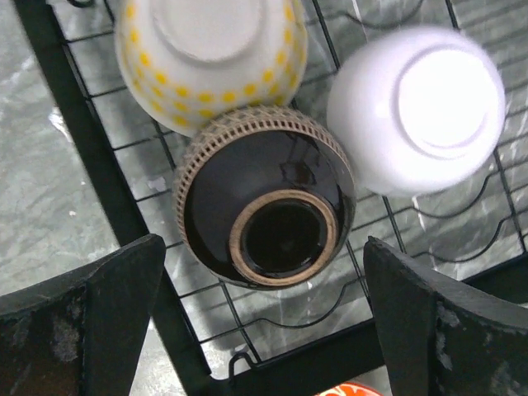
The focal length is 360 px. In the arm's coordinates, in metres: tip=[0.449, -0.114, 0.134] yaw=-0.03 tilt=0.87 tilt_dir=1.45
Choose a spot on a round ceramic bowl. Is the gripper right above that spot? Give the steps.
Round ceramic bowl: pixel (264, 193)
Where the gripper would land: (259, 235)
Error right in the picture ≈ 0.002 m
Error up in the picture ≈ 0.020 m
Picture right, in the arm's axes = (cos(yaw), sin(yaw)) = (cos(-0.03), sin(-0.03)) = (1.000, -0.030)
Picture up, in the arm's axes = (-sin(yaw), cos(yaw)) = (0.030, 1.000)
Move = error right · picture right + error up · picture up = 0.002 · (1.000, -0.030) + 0.020 · (0.030, 1.000) = (0.003, 0.020) m
New position = tip + move = (0.449, -0.114) + (0.003, 0.020) = (0.452, -0.094) m
Distance to move = √(0.003² + 0.020²) = 0.02022 m
Lined up (within 0.02 m)? 0.02022 ≥ 0.02, so no
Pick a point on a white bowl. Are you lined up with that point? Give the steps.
White bowl: pixel (417, 103)
Where the gripper would land: (259, 235)
Error right in the picture ≈ 0.086 m
Error up in the picture ≈ 0.070 m
Picture right, in the arm's axes = (cos(yaw), sin(yaw)) = (cos(-0.03), sin(-0.03)) = (1.000, -0.030)
Picture up, in the arm's axes = (-sin(yaw), cos(yaw)) = (0.030, 1.000)
Move = error right · picture right + error up · picture up = 0.086 · (1.000, -0.030) + 0.070 · (0.030, 1.000) = (0.088, 0.067) m
New position = tip + move = (0.449, -0.114) + (0.088, 0.067) = (0.537, -0.047) m
Distance to move = √(0.088² + 0.067²) = 0.111 m
Lined up (within 0.02 m)? 0.111 ≥ 0.02, so no
